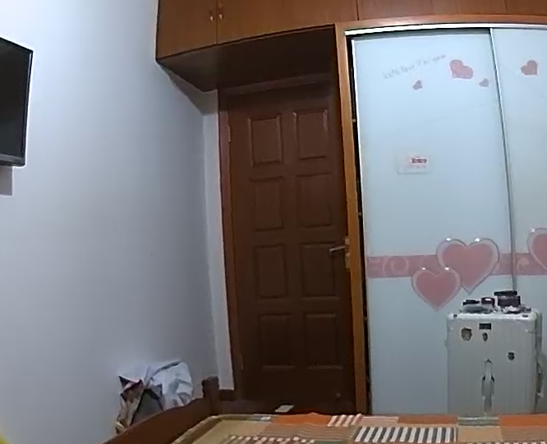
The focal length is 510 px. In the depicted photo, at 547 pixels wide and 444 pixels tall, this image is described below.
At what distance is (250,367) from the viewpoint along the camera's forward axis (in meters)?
3.111

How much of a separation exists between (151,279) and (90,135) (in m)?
0.818

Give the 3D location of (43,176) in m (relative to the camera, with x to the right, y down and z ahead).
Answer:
(-0.881, -0.212, 1.826)

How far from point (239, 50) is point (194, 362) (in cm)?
179.3

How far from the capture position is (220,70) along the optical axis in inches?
117.59

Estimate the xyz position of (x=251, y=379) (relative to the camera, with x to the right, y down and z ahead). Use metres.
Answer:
(-0.146, 0.987, 3.101)

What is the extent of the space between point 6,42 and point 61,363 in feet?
3.969

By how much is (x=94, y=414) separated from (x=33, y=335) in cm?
48.5

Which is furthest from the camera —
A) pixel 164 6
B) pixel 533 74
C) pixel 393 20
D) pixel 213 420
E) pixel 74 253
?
pixel 164 6

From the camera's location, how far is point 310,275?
9.923 ft

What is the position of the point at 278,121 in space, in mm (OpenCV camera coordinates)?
(24, -641, 3174)

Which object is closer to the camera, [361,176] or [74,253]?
[74,253]

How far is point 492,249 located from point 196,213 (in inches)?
69.16

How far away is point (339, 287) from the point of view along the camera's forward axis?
2.954m

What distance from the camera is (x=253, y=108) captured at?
3.241 m

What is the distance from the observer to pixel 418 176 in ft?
7.537

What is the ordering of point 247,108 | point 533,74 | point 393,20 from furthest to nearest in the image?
point 247,108 > point 393,20 > point 533,74

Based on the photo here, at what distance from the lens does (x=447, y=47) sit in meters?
2.291

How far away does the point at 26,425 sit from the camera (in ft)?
5.023

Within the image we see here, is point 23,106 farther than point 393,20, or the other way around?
point 393,20

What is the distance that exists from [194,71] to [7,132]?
159.4 cm

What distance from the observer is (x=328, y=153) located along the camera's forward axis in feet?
10.004
